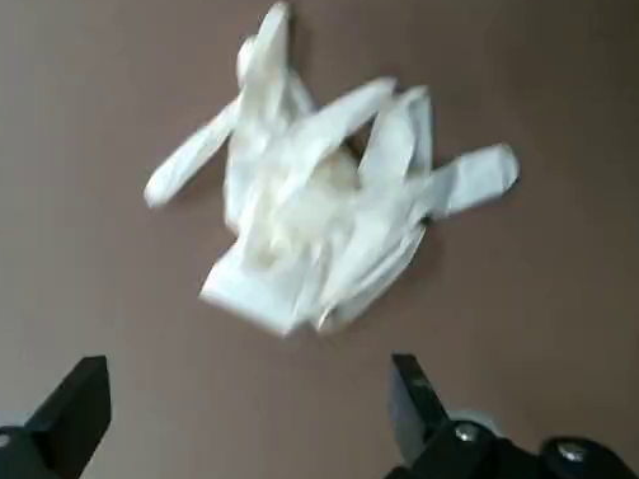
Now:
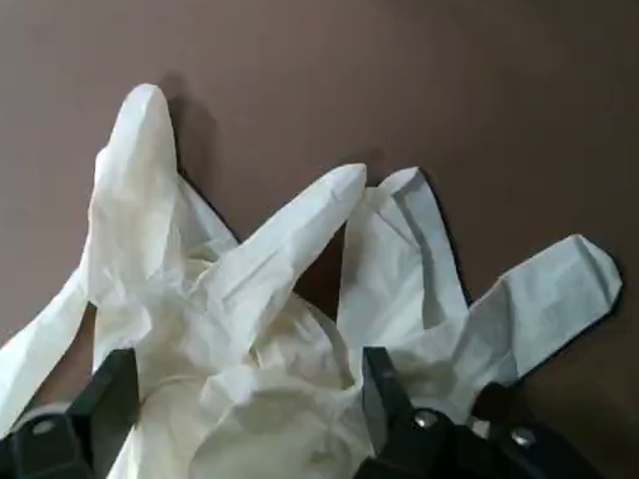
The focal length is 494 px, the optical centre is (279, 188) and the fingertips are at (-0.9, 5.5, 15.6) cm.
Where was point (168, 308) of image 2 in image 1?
[274, 139]
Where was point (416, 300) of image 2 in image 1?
[406, 161]
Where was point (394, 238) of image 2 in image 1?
[402, 125]
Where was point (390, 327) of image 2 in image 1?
[389, 171]
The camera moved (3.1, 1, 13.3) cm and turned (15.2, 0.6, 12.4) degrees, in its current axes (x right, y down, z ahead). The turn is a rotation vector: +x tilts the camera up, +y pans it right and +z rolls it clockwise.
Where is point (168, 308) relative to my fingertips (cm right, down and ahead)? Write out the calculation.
In image 1: (274, 139)
Lens distortion: small
Corrected for the turn = (274, 139) rotated by (-15.2, -0.6, -12.4) degrees = (273, 273)
Parallax in x = 273 - 168 = 105 px
Pixels from centre = 273 - 279 = -6 px
Depth = (focal length × move right - pixels from centre × move ahead) / parallax = (494 × 3.1 - (-6) × 13.3) / 105 = (1531.4 - (-79.8)) / 105 = 1611.2 / 105 = 15.3 cm
Right of the camera = (x - centre x) × depth / focal length = (168 - 279) × 15.3 / 494 = -3.4 cm
Down from the camera = (y - centre y) × depth / focal length = (308 - 188) × 15.3 / 494 = 3.7 cm
From the fingertips = (right, down, depth) - fingertips = (-3.4, 3.7, 15.3) - (-0.9, 5.5, 15.6) = (-2.5, -1.8, -0.3) cm
Between the fingers? maybe
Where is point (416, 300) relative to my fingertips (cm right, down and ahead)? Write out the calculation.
In image 1: (406, 161)
Lens distortion: small
Corrected for the turn = (406, 161) rotated by (-15.2, -0.6, -12.4) degrees = (408, 266)
Parallax in y = 266 - 300 = -34 px
Pixels from centre = 266 - 188 = 78 px
Depth = (focal length × move down - pixels from centre × move ahead) / parallax = (494 × 1 - 78 × 13.3) / (-34) = (494 - 1037.4) / (-34) = -543.4 / (-34) = 16.0 cm
Right of the camera = (x - centre x) × depth / focal length = (416 - 279) × 16.0 / 494 = 4.4 cm
Down from the camera = (y - centre y) × depth / focal length = (300 - 188) × 16.0 / 494 = 3.6 cm
From the fingertips = (right, down, depth) - fingertips = (4.4, 3.6, 16.0) - (-0.9, 5.5, 15.6) = (5.3, -1.9, 0.4) cm
Between the fingers? no
